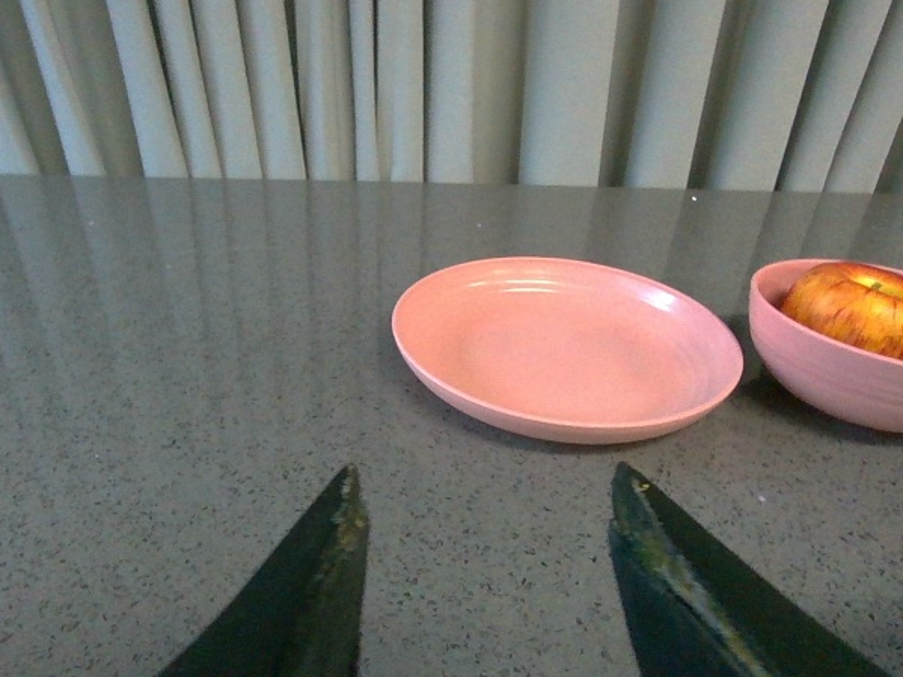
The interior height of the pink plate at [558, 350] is 2.4 cm.
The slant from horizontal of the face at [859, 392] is 68°.
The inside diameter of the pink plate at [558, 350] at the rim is 19.2 cm.
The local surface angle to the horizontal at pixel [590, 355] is 2°.
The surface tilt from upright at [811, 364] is 19°.
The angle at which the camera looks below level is 28°.
